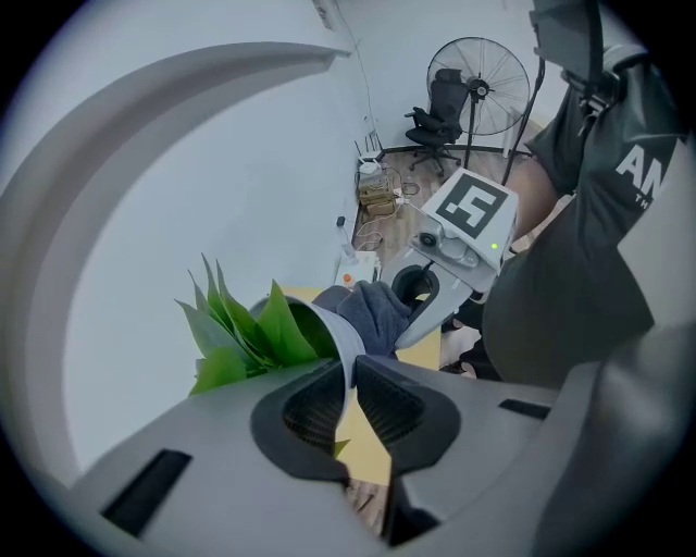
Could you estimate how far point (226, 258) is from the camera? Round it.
44 cm or so.

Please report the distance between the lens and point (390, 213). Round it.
Its depth is about 160 cm.

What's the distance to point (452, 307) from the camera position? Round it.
15 cm or so.

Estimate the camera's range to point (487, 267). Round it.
13 cm.

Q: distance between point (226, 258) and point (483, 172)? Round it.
Around 264 cm, point to point.

